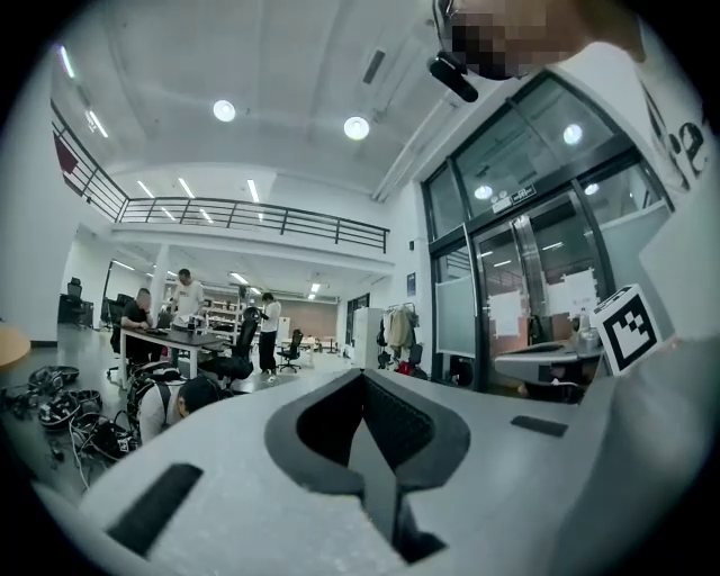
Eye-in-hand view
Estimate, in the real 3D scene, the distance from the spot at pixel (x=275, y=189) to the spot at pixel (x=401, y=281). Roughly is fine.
13 ft

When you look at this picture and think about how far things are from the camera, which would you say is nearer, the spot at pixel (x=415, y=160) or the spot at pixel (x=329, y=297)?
The spot at pixel (x=415, y=160)

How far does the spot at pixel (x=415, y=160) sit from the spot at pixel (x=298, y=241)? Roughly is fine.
11 ft

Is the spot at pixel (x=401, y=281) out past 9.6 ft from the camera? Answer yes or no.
Yes

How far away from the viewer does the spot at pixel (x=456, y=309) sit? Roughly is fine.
9 ft

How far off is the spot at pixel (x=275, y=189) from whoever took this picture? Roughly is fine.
13 ft

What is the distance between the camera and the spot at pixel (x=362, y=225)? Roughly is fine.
15 ft

